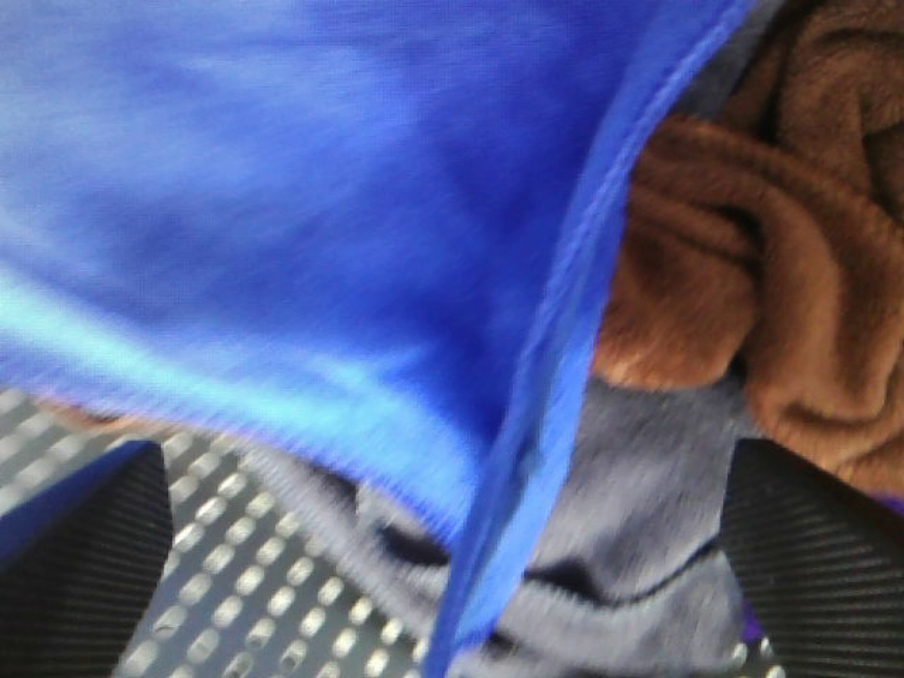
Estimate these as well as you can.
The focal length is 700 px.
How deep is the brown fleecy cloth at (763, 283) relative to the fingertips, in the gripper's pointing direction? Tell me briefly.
Around 34 mm forward.
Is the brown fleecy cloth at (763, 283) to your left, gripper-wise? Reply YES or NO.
NO
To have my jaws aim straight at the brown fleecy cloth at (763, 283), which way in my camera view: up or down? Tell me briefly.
Up, in the image.
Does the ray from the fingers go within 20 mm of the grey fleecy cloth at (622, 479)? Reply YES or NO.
NO
